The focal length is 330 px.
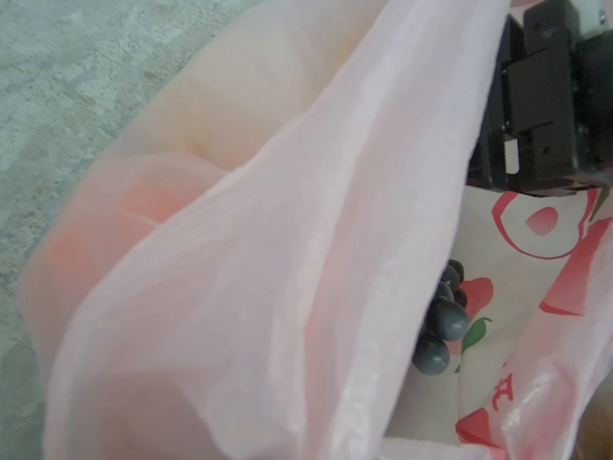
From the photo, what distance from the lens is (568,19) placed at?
0.122m

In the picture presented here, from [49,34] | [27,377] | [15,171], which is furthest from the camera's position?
[49,34]

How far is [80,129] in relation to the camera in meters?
0.165

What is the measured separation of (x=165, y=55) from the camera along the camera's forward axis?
0.202 metres

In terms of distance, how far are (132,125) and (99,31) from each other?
59mm

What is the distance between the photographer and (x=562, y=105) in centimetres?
11.9

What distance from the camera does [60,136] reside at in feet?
0.523

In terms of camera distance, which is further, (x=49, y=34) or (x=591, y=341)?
(x=49, y=34)

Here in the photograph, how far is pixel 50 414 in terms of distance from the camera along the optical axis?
11.3cm

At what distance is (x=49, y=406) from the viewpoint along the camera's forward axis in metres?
0.114

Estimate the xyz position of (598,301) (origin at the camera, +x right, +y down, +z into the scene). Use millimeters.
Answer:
(139, 31, 152)

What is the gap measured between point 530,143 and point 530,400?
0.101 meters

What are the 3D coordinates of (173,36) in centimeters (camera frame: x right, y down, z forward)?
(-8.4, -11.4, 21.0)

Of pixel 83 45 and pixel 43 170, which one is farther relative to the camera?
pixel 83 45

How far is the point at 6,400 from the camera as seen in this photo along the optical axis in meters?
0.120

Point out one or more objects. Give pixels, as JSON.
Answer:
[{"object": "bag film", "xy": [255, 290]}]

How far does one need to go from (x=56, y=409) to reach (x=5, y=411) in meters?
0.025

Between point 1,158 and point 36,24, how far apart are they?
0.076 m
